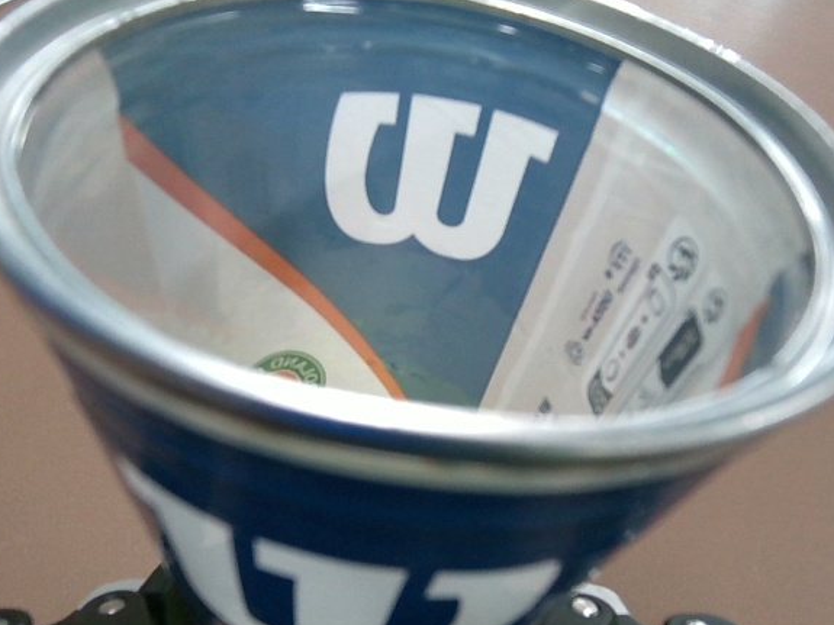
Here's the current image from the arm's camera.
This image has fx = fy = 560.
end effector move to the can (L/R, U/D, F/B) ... right 0.6 in / up 3.1 in / forward 1.0 in
